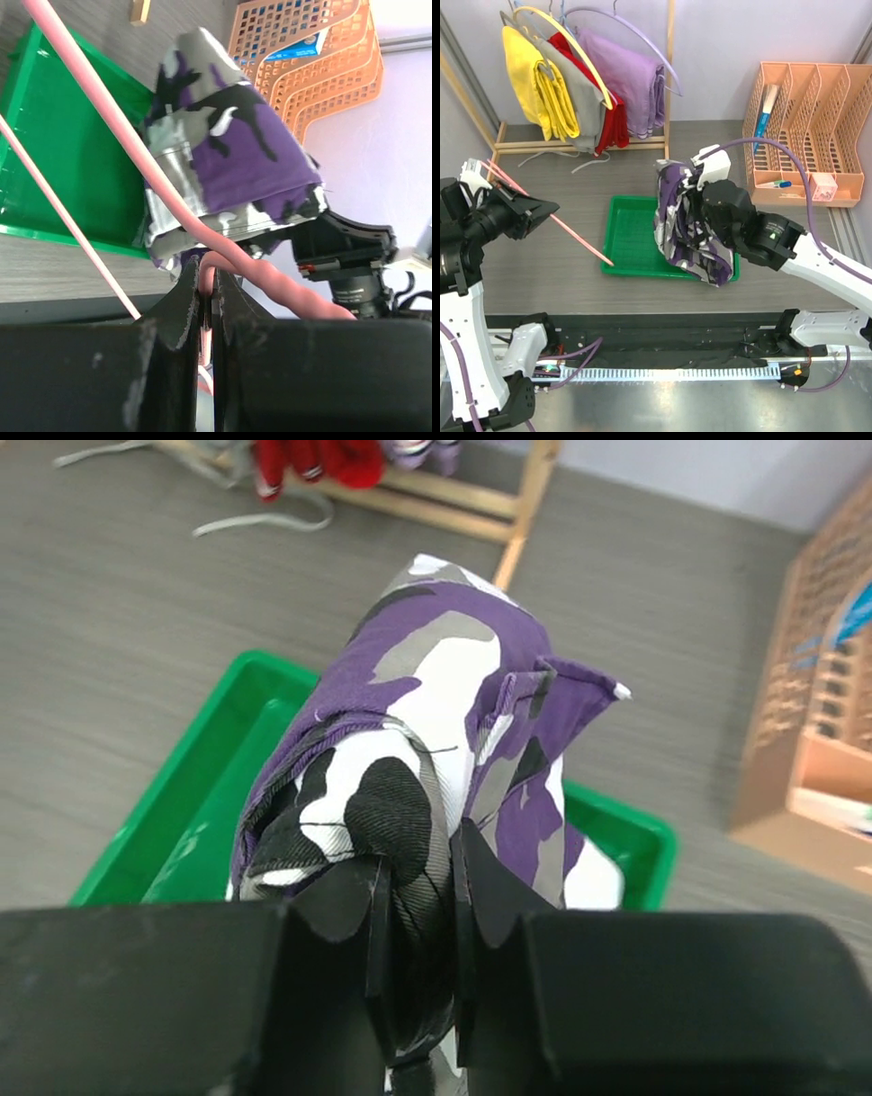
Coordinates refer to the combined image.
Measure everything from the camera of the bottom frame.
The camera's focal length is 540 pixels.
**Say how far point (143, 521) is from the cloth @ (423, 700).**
I get 0.584 metres.

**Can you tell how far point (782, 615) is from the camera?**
Close to 0.522 metres.

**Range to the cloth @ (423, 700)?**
Around 0.124 metres.

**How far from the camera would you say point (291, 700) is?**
Close to 0.468 metres.

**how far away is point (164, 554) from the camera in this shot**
0.542 metres or so.

